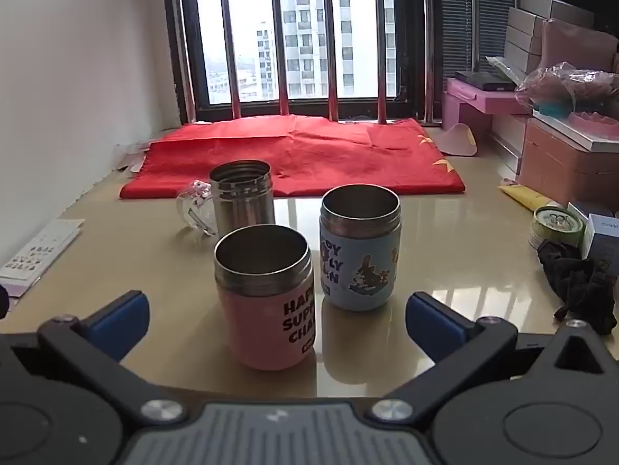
To drag the black cloth at pixel (x=578, y=284) away from the centre of the photo, which way should it be pulled, left or right?

right

A puck slides from the black cloth at pixel (x=578, y=284) horizontally toward the right border of the image. Will it go over the image's central vertical line?

no

